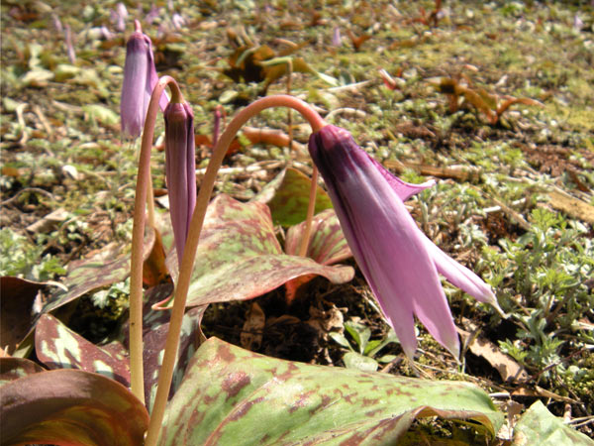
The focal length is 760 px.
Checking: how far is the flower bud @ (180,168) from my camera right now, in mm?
about 187 mm
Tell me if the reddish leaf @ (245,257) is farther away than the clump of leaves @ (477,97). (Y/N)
N
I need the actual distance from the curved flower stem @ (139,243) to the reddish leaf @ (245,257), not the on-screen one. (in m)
about 0.063 m
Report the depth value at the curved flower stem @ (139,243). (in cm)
about 19.3 cm
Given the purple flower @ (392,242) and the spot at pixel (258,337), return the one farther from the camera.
the spot at pixel (258,337)
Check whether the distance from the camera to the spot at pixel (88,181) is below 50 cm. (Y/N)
Y
